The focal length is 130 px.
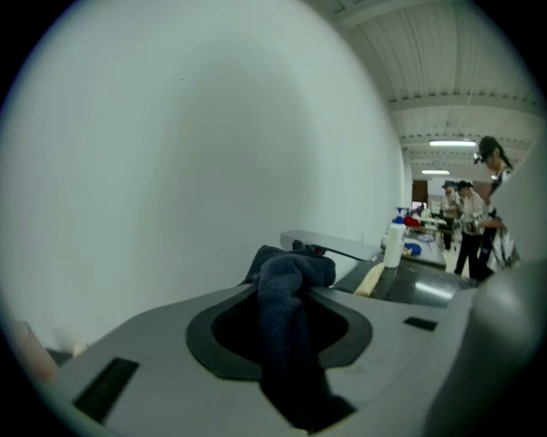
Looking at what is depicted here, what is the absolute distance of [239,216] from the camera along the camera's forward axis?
0.17 m

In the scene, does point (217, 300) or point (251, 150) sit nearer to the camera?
point (217, 300)

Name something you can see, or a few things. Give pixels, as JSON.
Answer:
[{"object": "cloth", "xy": [287, 326]}]

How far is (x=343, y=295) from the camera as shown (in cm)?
7.4

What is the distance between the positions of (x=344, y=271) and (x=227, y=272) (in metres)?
0.40

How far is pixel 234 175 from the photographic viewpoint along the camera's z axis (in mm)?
159

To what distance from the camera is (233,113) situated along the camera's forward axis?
0.14 meters

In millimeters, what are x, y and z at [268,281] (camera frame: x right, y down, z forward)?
(-4, 47, 90)

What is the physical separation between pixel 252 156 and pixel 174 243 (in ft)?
0.49

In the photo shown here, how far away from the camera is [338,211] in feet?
1.09

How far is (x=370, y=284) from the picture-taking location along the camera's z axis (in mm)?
250

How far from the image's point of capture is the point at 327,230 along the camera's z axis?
0.999 feet

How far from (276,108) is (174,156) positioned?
0.576 ft

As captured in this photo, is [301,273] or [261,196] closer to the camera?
[301,273]

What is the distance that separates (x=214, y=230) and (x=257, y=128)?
156 millimetres

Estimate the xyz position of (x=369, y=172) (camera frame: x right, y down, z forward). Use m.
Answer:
(0.420, -0.204, 0.478)

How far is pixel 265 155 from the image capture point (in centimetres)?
18.2

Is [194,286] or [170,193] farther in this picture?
[194,286]
